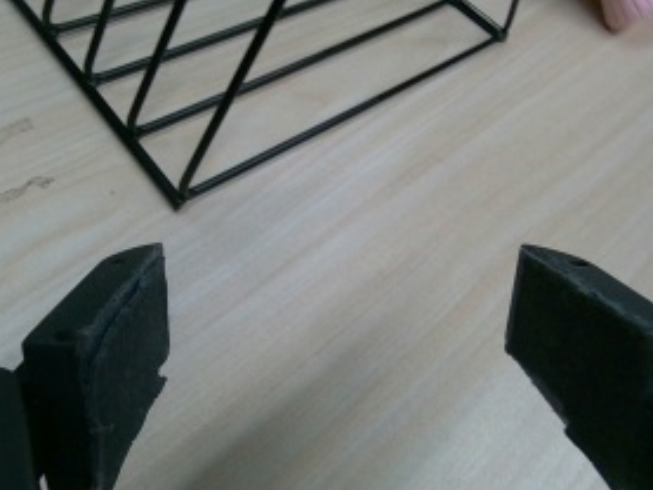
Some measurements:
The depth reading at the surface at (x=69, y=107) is 0.183 meters.
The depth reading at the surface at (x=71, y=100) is 0.185 meters.
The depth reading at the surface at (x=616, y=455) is 0.074 meters.
